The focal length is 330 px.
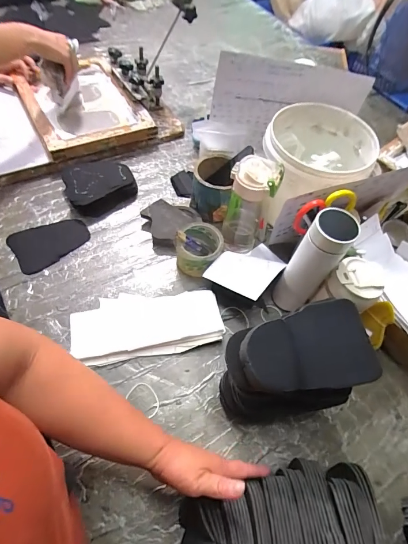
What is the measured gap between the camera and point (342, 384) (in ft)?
1.219

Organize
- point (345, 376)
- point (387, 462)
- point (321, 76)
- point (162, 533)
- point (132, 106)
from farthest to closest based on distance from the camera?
point (132, 106), point (321, 76), point (387, 462), point (162, 533), point (345, 376)

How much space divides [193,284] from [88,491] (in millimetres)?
370

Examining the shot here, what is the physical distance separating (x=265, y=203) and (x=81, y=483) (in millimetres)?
573

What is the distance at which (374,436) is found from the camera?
20.73 inches

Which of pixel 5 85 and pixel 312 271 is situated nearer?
pixel 312 271

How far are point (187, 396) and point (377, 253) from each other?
419 mm

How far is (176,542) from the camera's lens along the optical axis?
43.2 cm

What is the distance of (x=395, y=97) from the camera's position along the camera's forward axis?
1.283 metres

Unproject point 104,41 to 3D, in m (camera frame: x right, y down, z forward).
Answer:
(-0.311, -0.718, 1.014)

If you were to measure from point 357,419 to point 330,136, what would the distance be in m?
0.559

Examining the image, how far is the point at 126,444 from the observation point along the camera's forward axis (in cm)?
37.5

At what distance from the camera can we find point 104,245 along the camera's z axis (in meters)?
0.677

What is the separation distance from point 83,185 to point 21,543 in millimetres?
620

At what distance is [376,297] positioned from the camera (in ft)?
1.641

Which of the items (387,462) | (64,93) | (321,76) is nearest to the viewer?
(387,462)

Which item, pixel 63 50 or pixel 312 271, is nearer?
pixel 312 271

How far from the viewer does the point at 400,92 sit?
1.256 meters

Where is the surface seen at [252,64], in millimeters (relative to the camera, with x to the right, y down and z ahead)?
(90, -389, 613)

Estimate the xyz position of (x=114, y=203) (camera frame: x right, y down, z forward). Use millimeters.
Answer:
(-196, -151, 719)

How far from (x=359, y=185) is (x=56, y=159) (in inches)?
25.20

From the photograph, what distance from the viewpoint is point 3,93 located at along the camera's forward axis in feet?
2.714

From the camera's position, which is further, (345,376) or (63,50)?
(63,50)
